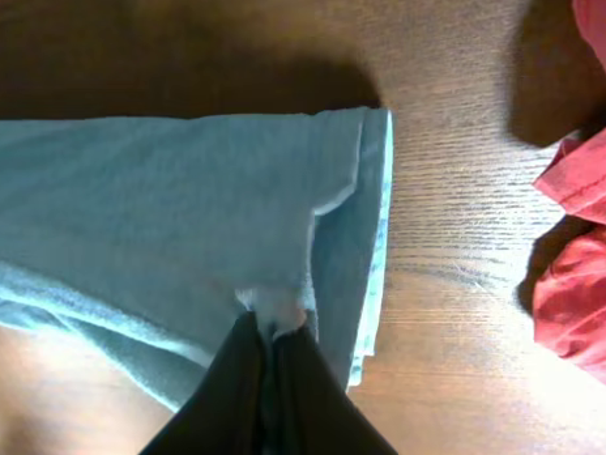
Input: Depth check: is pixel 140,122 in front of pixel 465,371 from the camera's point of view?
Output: yes
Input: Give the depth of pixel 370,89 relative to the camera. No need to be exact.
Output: about 7 inches
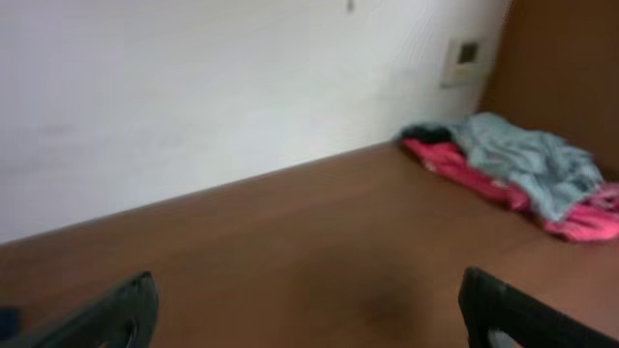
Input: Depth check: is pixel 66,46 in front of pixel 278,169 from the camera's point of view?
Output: yes
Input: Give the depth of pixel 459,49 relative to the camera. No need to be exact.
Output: about 32 inches
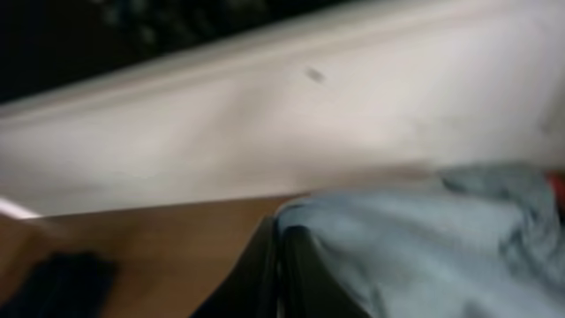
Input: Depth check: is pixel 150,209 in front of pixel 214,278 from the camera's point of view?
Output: no
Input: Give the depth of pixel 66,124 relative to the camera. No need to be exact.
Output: about 22 inches
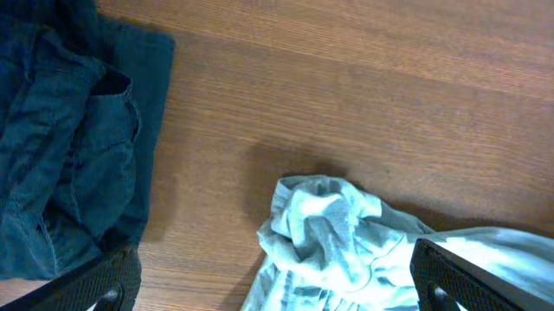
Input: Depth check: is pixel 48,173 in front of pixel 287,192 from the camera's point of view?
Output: yes
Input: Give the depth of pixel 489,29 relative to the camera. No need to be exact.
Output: about 12 inches
